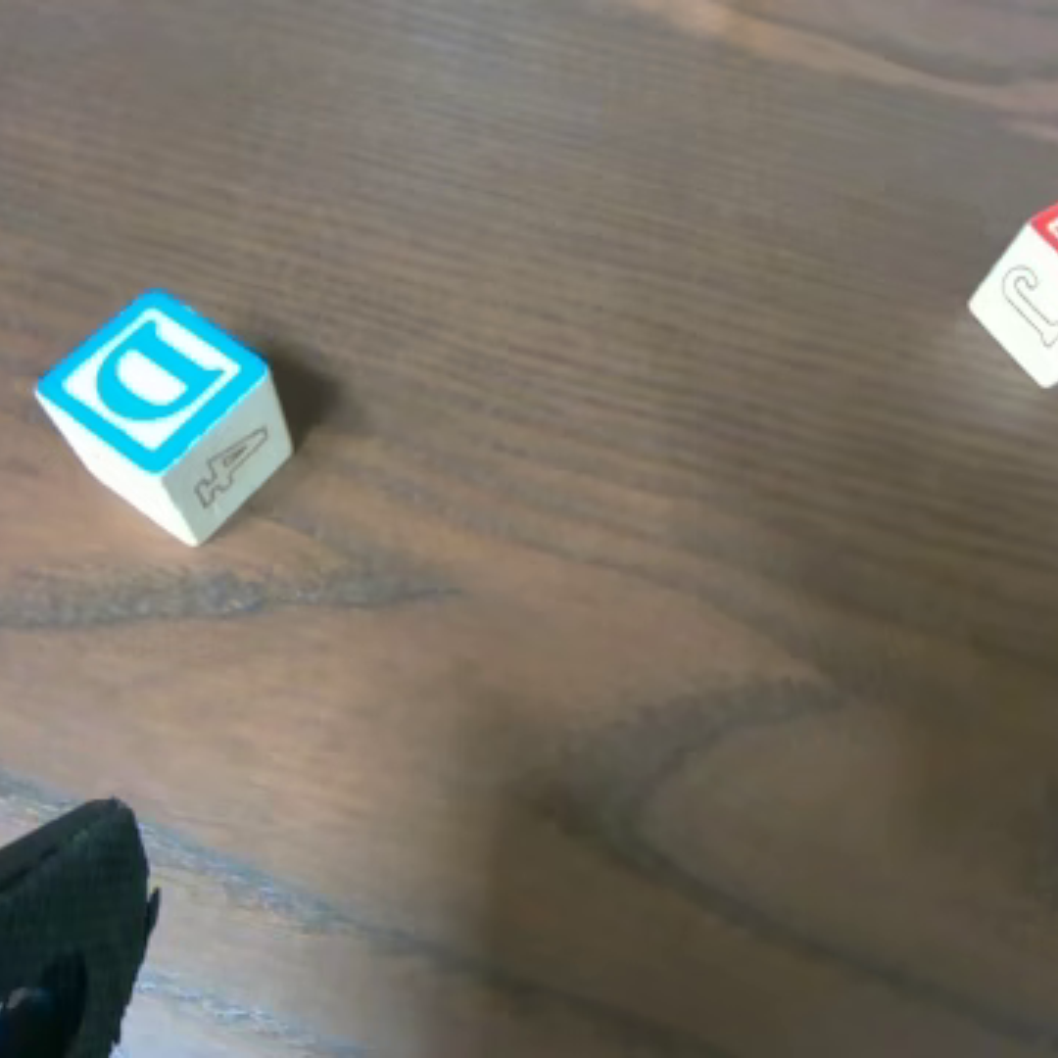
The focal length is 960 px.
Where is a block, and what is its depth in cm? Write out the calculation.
Location: (163, 407)
Edge pixels: (95, 335), (253, 493)
Apparent size = √((253 - 95)² + (493 - 335)²) = 223 px
Physical size ≈ 3.9 cm
Distance from the camera = focal length × physical size / apparent size = 960 × 3.9 / 223 = 16.8 cm
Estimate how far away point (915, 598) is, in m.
0.200
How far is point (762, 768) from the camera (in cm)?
18.1
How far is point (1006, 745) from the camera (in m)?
0.189
